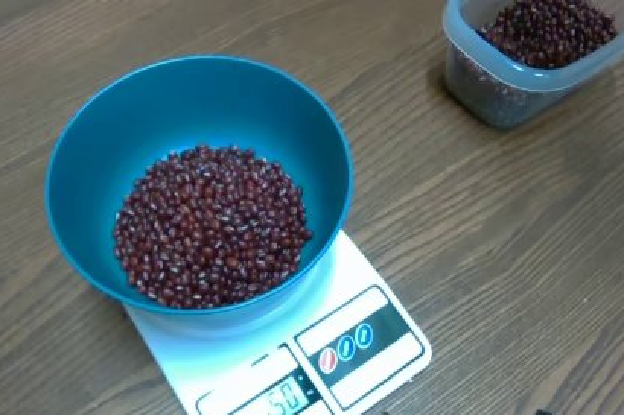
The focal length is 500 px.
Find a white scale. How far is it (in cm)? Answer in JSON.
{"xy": [303, 379], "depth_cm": 30.9}
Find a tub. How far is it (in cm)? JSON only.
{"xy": [538, 55], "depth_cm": 41.4}
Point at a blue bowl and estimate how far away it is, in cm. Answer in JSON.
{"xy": [200, 192], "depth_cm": 31.3}
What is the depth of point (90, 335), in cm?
33.8
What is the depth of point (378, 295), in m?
0.329
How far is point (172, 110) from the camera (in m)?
0.323
